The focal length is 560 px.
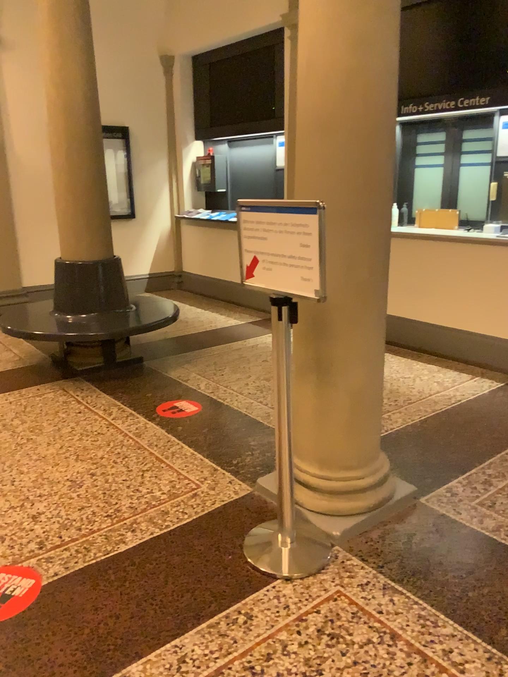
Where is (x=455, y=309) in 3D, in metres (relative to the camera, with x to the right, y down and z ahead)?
(1.67, -0.18, 4.62)

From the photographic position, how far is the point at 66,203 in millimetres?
4156

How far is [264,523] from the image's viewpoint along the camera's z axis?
7.72ft

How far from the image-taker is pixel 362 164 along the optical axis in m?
2.07

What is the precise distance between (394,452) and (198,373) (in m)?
1.78

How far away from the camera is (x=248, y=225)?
6.49ft

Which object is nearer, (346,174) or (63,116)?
(346,174)

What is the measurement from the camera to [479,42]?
4.37 meters

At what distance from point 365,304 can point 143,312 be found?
2459 millimetres

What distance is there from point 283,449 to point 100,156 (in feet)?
9.74

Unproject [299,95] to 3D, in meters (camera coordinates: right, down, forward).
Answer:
(0.17, -0.87, 2.07)

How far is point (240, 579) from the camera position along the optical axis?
207cm

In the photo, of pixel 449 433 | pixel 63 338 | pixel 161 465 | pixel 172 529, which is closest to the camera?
pixel 172 529

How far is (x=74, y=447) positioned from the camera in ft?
10.3

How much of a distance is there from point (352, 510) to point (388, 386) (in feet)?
5.67

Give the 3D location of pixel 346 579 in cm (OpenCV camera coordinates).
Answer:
(34, 91, 206)

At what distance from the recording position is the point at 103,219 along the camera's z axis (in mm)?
4387

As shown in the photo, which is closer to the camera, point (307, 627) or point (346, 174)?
point (307, 627)

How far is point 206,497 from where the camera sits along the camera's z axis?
2.62 metres

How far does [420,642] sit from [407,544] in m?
0.50

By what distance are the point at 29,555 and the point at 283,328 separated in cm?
135

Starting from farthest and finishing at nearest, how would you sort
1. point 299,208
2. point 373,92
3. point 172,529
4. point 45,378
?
point 45,378, point 172,529, point 373,92, point 299,208

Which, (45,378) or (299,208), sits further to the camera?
(45,378)
